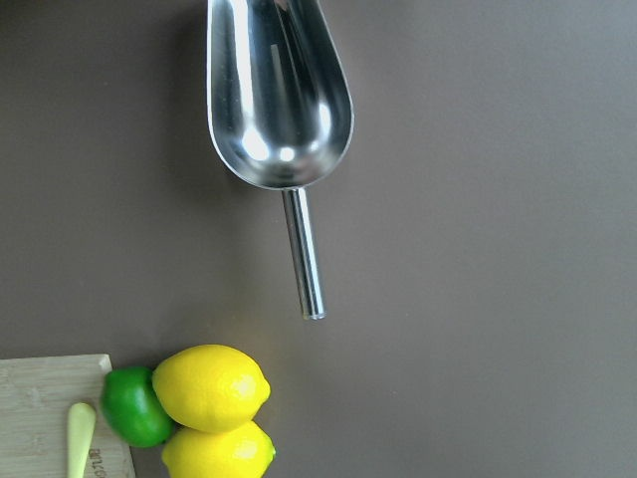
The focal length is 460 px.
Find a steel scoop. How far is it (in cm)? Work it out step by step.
Pixel: (280, 102)
Edge pixels: (222, 159), (339, 159)
Size in pixels = 339 - 222 = 117 px
Real size ≈ 8.0 cm
Distance from the camera = focal length * real size / size in pixels = 460 * 8.0 / 117 = 31.5 cm
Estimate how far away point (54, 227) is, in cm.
36.6
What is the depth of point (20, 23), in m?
0.325
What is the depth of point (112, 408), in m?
0.363
